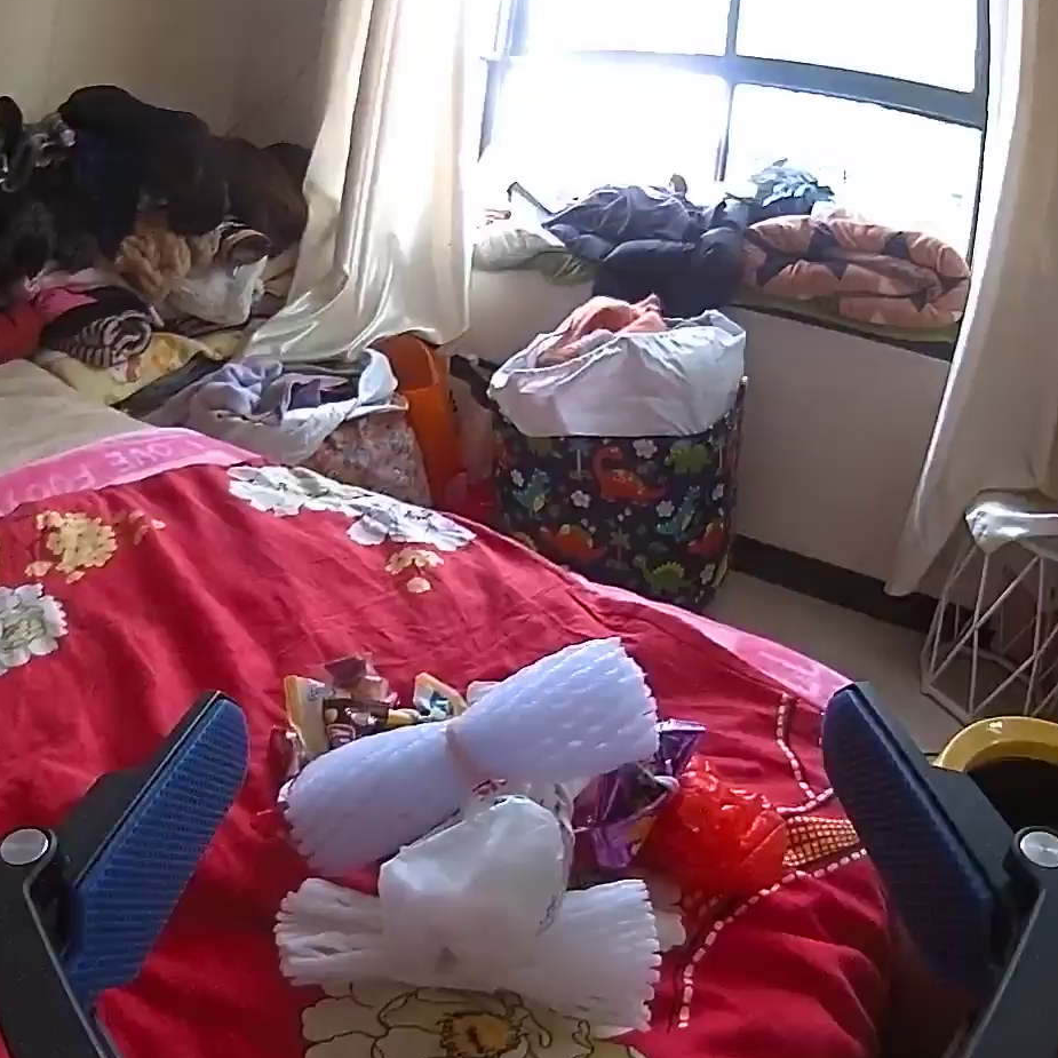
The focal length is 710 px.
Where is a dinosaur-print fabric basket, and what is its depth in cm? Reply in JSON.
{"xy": [630, 511], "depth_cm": 132.0}
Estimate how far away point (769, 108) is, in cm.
193.8
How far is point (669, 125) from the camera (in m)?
2.125
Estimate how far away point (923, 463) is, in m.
1.386
